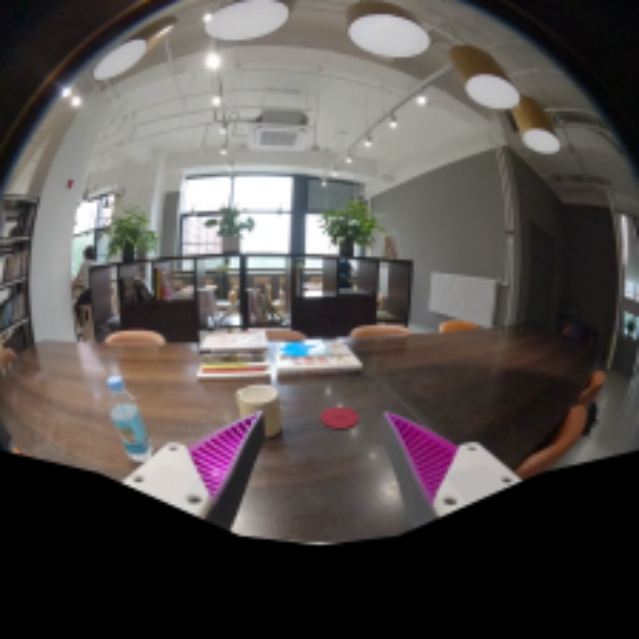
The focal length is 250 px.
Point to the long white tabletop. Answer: No long white tabletop in view, so I can't say.
